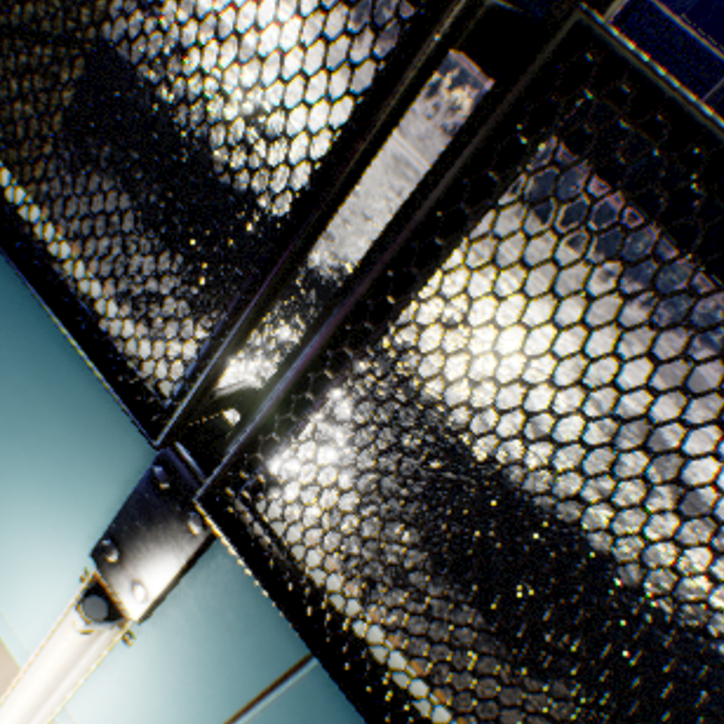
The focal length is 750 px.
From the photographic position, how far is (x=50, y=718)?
2.44m

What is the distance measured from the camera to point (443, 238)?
127 centimetres

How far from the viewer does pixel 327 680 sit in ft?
5.78

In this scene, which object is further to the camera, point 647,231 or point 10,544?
point 647,231

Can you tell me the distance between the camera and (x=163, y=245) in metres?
4.96

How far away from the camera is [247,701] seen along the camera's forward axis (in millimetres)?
1925

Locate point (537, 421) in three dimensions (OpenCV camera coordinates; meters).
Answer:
(1.41, 0.53, 6.42)

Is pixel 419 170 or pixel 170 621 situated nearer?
pixel 170 621

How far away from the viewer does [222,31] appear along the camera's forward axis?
860cm

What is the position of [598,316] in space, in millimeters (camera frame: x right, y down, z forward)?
(2722, -489, 9353)

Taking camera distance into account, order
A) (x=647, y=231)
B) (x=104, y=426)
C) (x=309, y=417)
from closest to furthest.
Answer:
(x=309, y=417)
(x=104, y=426)
(x=647, y=231)

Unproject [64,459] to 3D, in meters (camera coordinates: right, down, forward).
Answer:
(-0.89, 0.29, 2.13)

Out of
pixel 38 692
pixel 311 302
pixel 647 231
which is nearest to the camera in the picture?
pixel 38 692

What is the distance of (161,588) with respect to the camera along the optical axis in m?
1.97

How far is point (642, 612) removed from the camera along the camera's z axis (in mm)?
5314

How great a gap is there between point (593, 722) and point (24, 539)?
11.0ft

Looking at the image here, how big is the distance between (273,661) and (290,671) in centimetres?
5

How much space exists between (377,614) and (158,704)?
1799 millimetres

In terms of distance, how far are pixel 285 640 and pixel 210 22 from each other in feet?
27.1

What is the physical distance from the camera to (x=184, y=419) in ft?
5.41

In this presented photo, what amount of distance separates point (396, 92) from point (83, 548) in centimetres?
164

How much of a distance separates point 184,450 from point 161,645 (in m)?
0.67

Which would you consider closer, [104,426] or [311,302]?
[104,426]
